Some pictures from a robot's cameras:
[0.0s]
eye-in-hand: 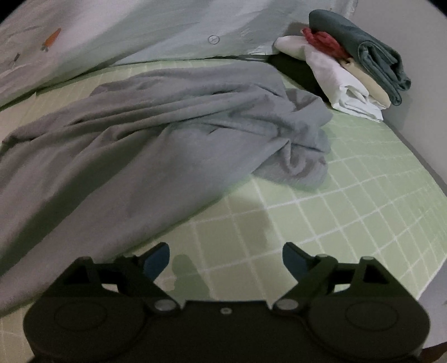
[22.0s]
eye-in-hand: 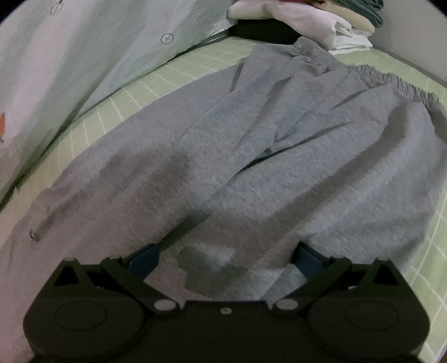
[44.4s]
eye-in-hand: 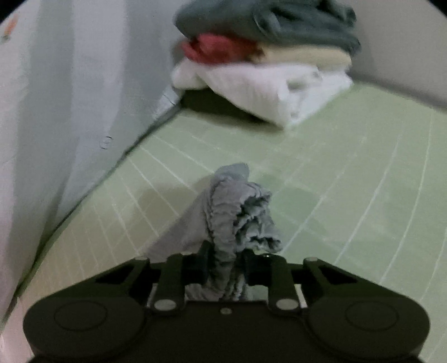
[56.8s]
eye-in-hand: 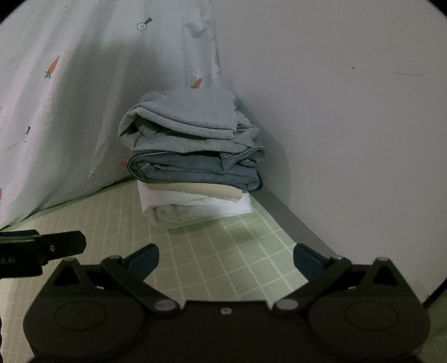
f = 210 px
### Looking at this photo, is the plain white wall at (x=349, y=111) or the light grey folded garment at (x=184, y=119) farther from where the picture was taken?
light grey folded garment

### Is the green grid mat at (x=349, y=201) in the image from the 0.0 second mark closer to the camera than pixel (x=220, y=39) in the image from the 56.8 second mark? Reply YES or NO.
YES

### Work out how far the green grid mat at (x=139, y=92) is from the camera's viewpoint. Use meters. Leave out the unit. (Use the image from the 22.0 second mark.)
0.359

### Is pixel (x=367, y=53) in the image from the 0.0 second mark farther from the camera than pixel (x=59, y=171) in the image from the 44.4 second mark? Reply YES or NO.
NO

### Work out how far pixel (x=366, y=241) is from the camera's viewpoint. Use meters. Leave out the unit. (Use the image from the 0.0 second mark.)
0.193

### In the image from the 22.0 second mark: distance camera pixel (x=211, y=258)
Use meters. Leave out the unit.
0.138

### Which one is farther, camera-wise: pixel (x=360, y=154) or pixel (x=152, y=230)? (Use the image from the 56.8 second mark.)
pixel (x=152, y=230)

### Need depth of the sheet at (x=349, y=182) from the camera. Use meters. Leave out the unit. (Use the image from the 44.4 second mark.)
0.196

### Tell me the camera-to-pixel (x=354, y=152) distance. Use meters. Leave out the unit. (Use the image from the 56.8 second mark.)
0.236

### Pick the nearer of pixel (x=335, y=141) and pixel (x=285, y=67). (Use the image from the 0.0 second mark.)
pixel (x=335, y=141)

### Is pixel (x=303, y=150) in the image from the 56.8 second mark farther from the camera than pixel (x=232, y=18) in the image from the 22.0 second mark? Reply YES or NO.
NO

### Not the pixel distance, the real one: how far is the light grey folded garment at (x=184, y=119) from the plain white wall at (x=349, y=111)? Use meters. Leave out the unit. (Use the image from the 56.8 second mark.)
0.237

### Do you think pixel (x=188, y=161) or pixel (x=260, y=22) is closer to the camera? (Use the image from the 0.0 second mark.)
pixel (x=188, y=161)

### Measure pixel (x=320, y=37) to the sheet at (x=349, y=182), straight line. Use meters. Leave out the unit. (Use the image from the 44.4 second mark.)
0.181

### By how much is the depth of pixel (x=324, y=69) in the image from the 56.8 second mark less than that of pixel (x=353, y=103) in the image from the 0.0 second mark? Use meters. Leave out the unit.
0.154

